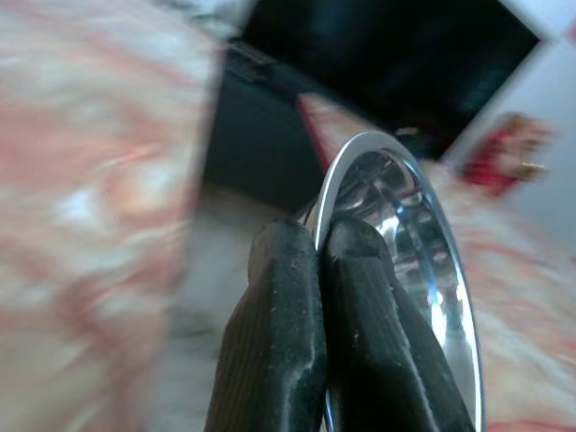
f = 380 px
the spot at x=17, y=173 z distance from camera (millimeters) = 220
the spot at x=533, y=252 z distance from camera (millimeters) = 791
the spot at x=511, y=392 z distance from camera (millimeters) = 331
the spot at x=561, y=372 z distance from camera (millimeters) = 414
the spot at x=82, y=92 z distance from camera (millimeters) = 327
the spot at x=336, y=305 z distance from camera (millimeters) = 67
